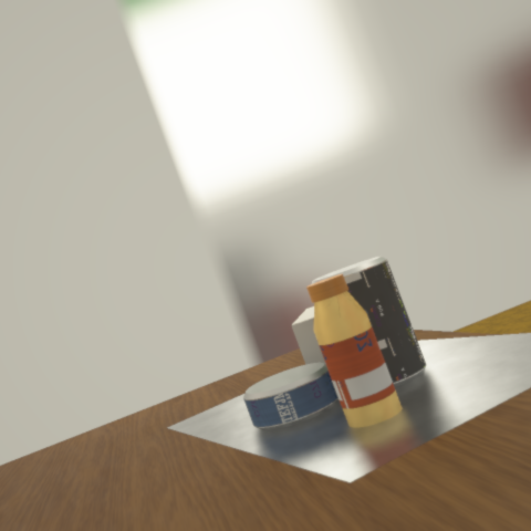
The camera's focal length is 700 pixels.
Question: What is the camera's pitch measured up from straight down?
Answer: Approximately 90°.

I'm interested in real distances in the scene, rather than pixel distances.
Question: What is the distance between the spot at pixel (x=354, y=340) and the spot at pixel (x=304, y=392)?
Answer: Approximately 4.1in.

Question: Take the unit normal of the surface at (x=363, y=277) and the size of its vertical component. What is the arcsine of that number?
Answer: Approximately 1°.

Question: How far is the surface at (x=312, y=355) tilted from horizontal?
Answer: Approximately 90°.

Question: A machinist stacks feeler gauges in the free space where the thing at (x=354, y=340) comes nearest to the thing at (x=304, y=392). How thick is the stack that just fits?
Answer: Approximately 2.1in.

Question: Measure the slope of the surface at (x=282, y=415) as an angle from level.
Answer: Approximately 90°.

